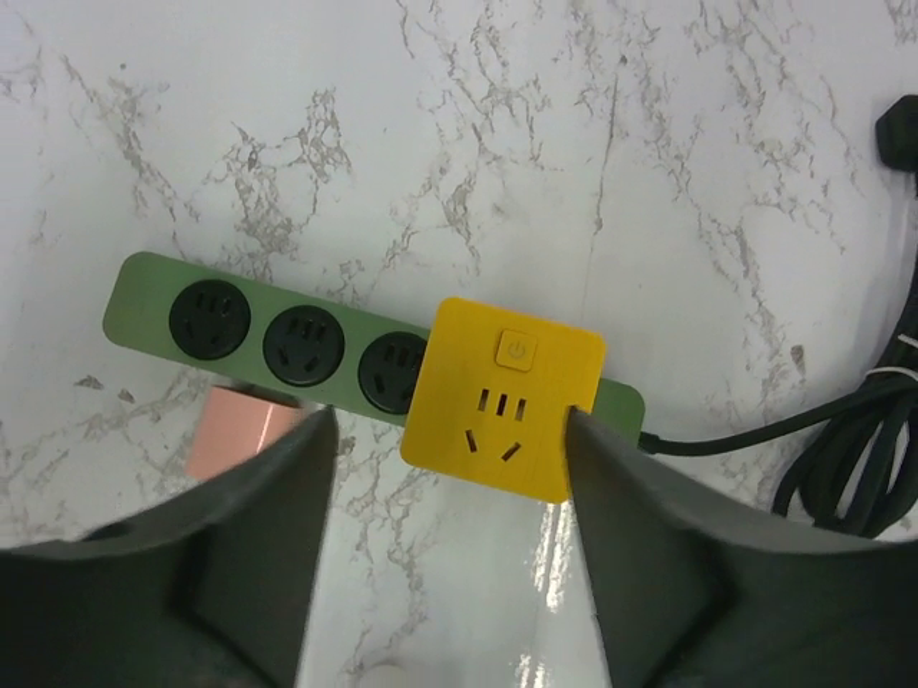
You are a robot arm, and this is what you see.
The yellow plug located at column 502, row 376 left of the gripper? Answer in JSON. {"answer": false}
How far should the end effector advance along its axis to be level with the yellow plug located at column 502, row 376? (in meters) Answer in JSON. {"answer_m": 0.034}
